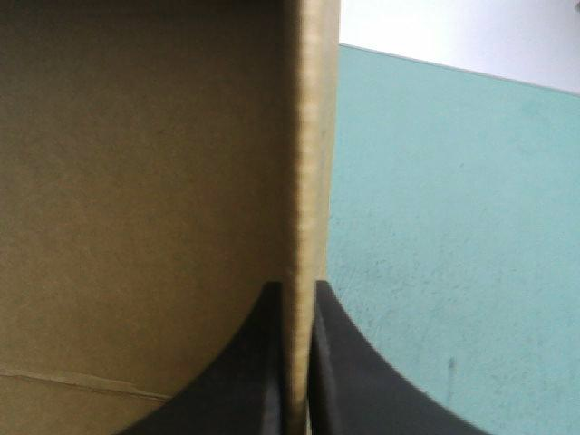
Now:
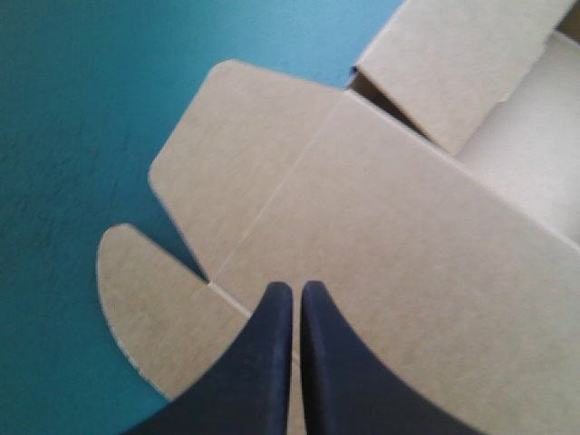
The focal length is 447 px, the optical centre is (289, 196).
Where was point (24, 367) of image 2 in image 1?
out of view
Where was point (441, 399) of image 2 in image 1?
out of view
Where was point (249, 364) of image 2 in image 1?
on the gripper
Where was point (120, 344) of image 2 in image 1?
out of view
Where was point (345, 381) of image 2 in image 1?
on the gripper
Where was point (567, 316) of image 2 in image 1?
out of view
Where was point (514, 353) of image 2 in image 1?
out of view
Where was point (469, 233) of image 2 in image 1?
out of view
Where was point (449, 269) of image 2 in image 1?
out of view
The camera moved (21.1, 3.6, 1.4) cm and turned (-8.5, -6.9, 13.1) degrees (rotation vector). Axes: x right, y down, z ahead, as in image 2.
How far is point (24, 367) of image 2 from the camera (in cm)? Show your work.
In image 1: out of view, so can't triangulate
Depth ≈ 38.7 cm
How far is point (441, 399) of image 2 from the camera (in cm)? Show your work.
In image 1: out of view, so can't triangulate
Depth ≈ 29.9 cm
